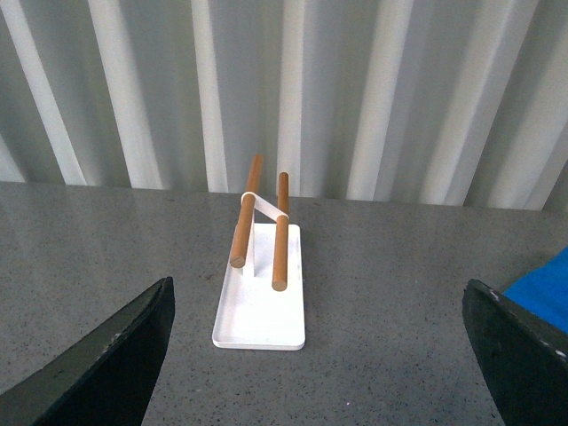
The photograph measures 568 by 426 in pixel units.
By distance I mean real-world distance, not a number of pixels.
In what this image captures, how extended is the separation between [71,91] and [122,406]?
711 mm

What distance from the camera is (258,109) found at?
25.98 inches

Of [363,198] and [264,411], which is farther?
[363,198]

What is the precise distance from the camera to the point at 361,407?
347mm

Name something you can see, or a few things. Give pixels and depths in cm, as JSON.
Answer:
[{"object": "towel", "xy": [546, 288], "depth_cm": 45.8}]

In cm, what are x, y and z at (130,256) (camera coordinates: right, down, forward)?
(-23.3, 5.7, 53.6)

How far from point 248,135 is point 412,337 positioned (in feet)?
1.481

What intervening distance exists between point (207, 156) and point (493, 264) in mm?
531

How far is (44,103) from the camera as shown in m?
0.624

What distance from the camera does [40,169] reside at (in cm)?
75.5

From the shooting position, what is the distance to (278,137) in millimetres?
669

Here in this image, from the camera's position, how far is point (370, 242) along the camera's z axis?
591mm

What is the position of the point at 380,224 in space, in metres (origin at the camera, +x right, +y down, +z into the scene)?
(0.175, 0.011, 0.642)

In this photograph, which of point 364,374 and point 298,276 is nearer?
point 364,374

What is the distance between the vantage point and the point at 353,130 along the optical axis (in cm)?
66.0

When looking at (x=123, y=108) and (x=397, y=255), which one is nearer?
(x=397, y=255)

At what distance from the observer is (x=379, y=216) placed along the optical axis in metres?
0.667

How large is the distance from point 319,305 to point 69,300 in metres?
0.325
